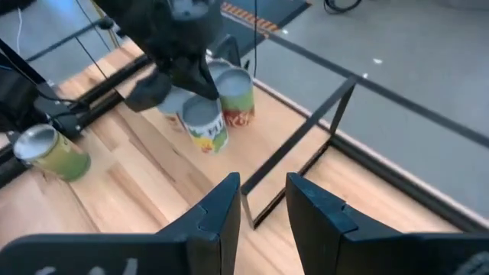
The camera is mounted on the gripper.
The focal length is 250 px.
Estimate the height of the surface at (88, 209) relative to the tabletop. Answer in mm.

0 millimeters

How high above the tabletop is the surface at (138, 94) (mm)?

225 millimeters

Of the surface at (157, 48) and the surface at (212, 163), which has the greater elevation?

the surface at (157, 48)

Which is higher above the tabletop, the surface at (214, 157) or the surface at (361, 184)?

the surface at (214, 157)

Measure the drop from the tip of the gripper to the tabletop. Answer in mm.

314 millimeters

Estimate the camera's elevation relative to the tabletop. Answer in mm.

418 millimeters

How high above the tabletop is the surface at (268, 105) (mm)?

45 millimeters

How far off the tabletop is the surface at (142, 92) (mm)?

229 millimeters

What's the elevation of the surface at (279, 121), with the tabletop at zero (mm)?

44 millimeters

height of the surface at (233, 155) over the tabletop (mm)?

45 millimeters

